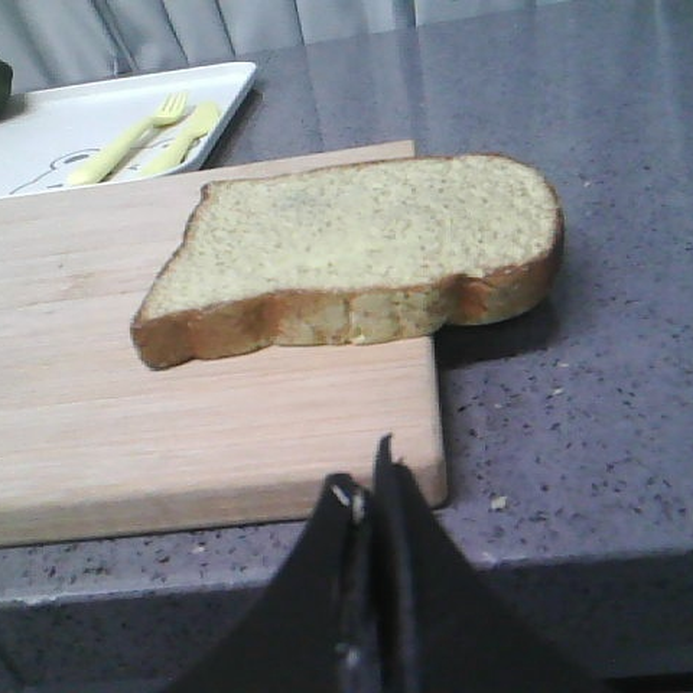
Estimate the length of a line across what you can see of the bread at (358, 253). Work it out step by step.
Actual span ≈ 13.9 cm
Edge pixels: (158, 277), (561, 230)
Span in pixels = √((561 - 158)² + (277 - 230)²) = 406 px
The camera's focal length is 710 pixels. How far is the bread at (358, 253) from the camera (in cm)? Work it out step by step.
Distance = focal length · actual span / span in pixels = 710 · 13.9 / 406 = 24.3 cm
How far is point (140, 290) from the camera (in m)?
0.284
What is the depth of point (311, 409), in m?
0.204
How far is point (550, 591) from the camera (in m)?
0.172
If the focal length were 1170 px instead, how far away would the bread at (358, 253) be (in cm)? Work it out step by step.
Distance = focal length · actual span / span in pixels = 1170 · 13.9 / 406 = 40.1 cm
